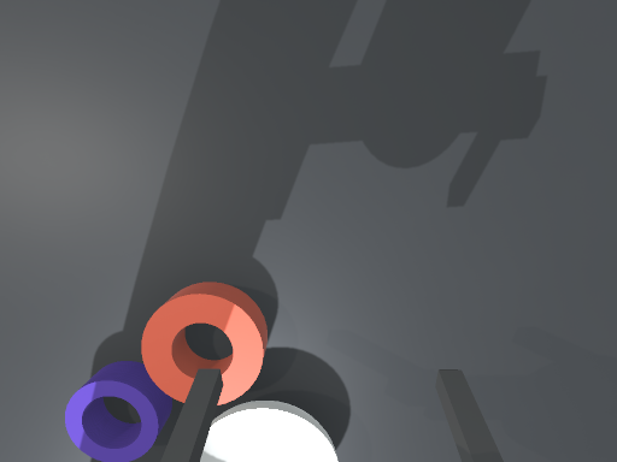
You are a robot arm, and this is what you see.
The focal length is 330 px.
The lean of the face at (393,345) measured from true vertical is 90°.
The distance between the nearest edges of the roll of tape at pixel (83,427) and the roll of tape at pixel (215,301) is 1 cm.
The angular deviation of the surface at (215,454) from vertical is 58°.
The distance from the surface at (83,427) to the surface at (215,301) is 10 cm.
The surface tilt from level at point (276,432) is 0°.
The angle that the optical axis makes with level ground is 80°.
